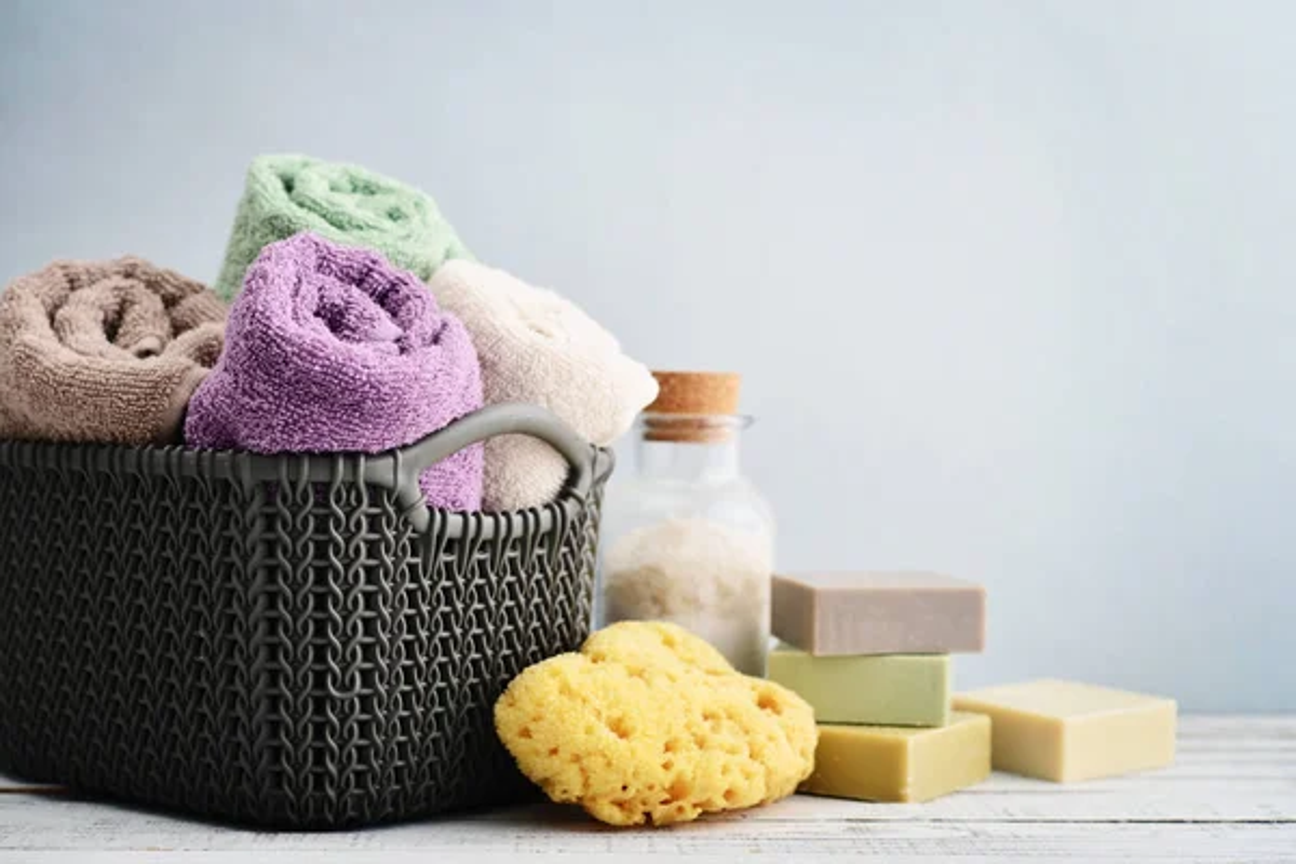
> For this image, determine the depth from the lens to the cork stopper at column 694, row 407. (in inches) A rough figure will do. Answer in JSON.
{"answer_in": 45}
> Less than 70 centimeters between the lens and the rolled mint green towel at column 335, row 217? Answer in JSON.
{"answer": false}
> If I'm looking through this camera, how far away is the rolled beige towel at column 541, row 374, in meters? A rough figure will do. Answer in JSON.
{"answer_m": 1.01}
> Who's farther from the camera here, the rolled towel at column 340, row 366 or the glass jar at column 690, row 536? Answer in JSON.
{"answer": "glass jar"}
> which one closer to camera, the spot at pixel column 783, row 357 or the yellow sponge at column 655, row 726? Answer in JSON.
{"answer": "yellow sponge at column 655, row 726"}
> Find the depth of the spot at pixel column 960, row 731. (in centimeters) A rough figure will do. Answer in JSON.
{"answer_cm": 108}
